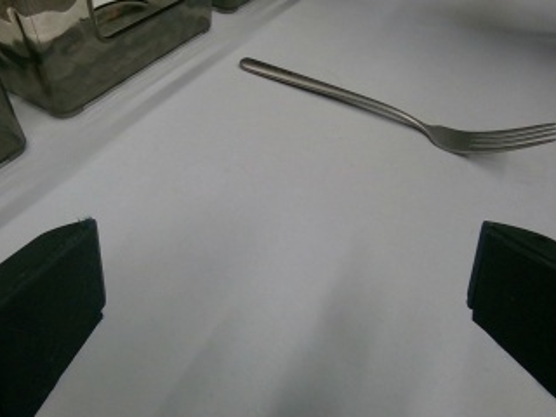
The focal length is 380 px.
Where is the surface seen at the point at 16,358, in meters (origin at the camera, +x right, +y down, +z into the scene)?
(-0.043, 0.025, 0.059)

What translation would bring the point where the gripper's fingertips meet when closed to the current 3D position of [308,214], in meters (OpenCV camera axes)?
(0.013, -0.005, 0.071)

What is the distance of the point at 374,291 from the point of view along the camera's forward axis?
16.4 centimetres

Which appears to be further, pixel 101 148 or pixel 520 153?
pixel 520 153

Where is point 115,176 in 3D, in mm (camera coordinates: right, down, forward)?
(-81, -16, 182)

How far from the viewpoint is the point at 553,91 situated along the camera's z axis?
0.981ft

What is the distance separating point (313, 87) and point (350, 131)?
0.043m

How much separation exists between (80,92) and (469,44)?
0.314 m

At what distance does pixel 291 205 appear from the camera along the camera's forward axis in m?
0.187

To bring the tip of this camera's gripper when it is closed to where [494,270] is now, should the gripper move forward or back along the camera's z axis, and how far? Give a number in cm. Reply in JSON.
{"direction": "back", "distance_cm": 3.7}

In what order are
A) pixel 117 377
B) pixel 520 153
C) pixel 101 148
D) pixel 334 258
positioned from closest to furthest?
pixel 117 377
pixel 334 258
pixel 101 148
pixel 520 153

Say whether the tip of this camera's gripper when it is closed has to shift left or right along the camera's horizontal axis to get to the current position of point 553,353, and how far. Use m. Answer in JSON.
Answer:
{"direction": "right", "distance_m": 0.046}

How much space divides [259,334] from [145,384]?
44 millimetres

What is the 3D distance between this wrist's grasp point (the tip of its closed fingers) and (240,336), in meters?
0.052

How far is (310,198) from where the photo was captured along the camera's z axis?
19.2 cm

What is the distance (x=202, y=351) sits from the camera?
13.6 centimetres

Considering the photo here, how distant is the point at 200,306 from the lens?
0.147 metres

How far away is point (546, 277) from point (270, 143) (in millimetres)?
162

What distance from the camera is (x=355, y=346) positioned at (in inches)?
5.79

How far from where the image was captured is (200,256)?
0.529ft

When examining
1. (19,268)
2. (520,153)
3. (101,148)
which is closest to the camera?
(19,268)

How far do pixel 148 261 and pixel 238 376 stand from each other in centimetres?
5.9

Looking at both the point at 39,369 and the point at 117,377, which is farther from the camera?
the point at 117,377

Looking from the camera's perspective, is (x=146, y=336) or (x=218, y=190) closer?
(x=146, y=336)

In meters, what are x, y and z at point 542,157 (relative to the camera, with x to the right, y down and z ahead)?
(0.163, -0.032, 0.243)

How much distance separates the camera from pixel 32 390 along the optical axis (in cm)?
6.3

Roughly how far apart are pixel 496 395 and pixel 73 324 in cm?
14.8
